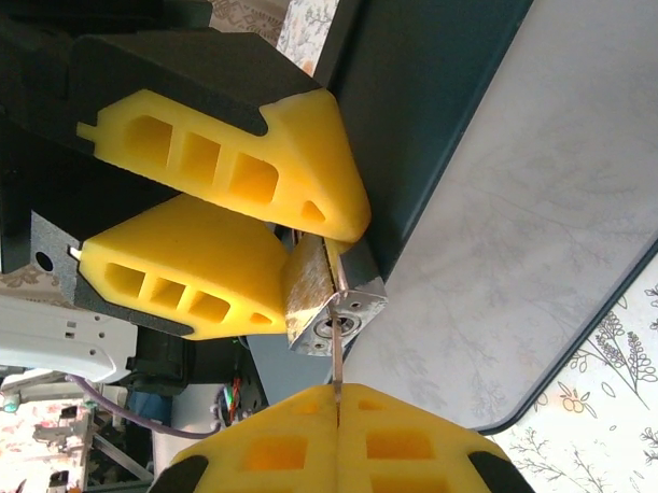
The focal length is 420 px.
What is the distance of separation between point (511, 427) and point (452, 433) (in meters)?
0.16

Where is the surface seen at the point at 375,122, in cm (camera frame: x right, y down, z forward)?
(1.2, -3.3, 11.2)

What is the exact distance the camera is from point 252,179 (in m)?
0.10

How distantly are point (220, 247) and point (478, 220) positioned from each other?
0.17m

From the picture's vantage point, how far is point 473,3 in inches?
3.47

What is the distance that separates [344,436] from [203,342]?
0.46 meters

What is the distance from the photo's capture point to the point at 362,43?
117mm

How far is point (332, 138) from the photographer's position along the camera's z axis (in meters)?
0.10

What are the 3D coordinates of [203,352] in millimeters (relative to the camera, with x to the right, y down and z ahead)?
(-149, 125, 497)

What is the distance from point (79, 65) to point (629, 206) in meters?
0.20

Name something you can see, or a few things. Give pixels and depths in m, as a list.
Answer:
- padlock (326, 301): 0.098 m

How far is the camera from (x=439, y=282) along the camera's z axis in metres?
0.26

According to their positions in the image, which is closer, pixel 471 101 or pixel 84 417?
pixel 471 101

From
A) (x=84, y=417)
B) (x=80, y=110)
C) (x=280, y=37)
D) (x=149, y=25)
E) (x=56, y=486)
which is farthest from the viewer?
(x=84, y=417)

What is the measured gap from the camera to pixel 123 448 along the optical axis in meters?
3.59

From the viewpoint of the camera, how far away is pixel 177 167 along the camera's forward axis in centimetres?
9.1

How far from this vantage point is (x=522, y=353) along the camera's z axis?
0.20 m

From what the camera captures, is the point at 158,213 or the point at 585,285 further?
the point at 585,285
